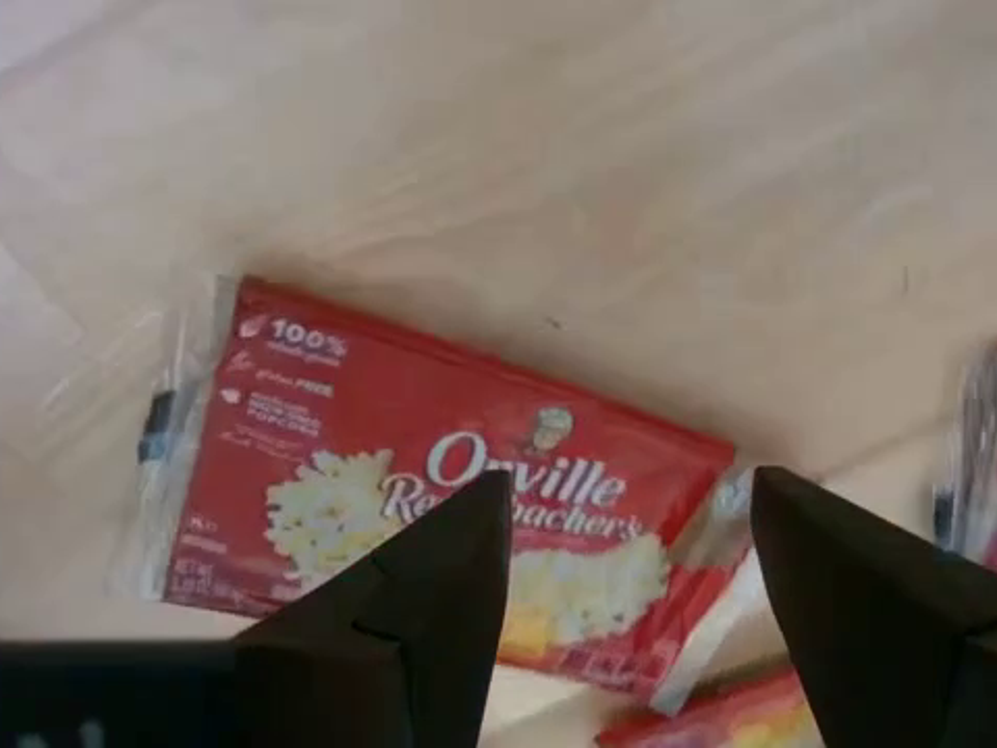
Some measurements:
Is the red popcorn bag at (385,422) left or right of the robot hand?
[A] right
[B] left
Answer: [B] left
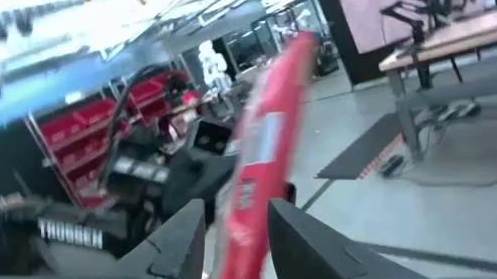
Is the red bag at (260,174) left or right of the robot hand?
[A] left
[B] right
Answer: [B] right
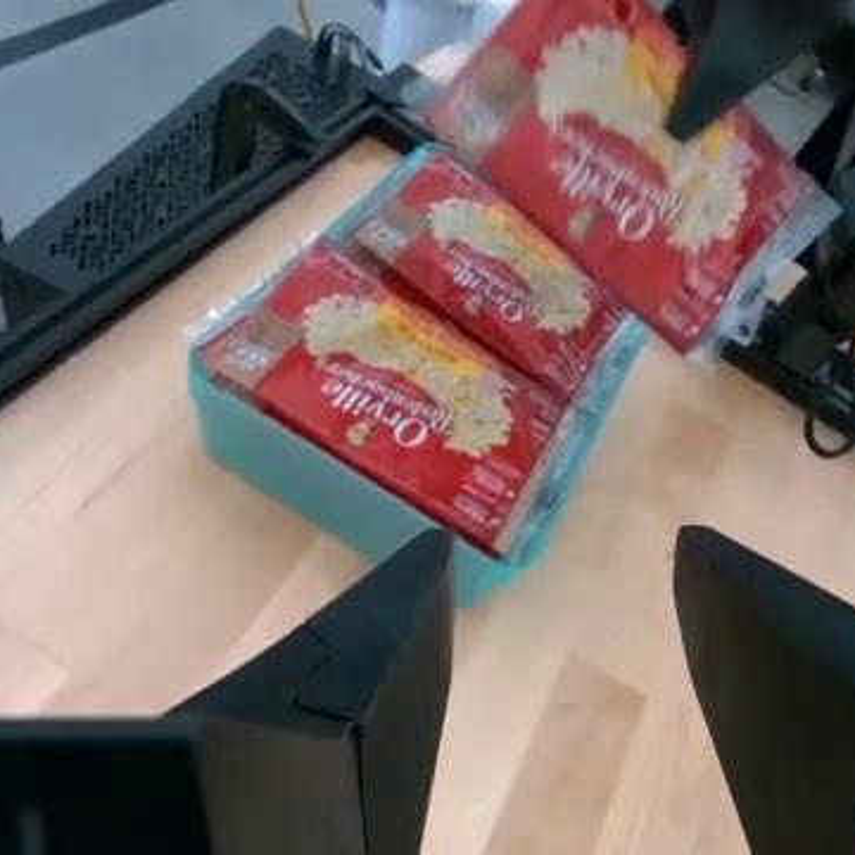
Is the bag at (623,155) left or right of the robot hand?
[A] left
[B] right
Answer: [B] right
